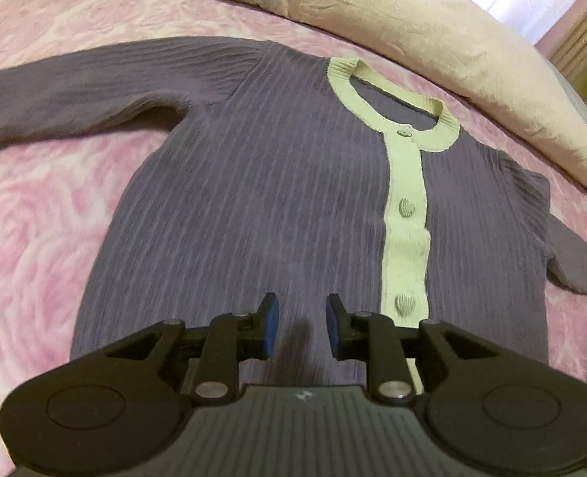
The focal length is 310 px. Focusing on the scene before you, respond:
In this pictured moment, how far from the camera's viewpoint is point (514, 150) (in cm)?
46.8

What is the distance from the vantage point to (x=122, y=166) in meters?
0.22

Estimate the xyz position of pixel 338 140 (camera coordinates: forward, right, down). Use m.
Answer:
(0.296, 0.045, -0.098)

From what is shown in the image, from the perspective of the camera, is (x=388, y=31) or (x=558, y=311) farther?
(x=388, y=31)

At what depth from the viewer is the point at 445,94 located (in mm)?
447

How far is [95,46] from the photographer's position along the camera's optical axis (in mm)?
274

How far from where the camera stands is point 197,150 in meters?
0.23

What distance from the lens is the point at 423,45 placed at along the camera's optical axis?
405 millimetres

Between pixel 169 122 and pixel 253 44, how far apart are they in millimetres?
145

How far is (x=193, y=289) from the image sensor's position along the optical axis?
186mm

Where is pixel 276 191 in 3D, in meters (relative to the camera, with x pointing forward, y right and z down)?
(0.243, -0.014, -0.038)

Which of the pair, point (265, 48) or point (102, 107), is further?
point (265, 48)

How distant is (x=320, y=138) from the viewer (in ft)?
0.94

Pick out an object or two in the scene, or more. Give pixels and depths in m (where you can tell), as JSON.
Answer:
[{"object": "collar", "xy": [394, 96], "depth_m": 0.380}, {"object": "purple cardigan", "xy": [247, 209], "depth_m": 0.226}, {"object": "long cream rolled blanket", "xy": [436, 41], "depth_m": 0.403}, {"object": "pale green button band", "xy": [408, 225]}, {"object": "pink rose bedspread", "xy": [29, 225]}]

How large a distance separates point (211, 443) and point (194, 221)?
17.7cm

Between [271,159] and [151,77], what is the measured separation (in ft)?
0.51

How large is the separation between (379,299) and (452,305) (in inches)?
3.02

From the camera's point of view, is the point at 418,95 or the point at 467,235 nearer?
the point at 467,235
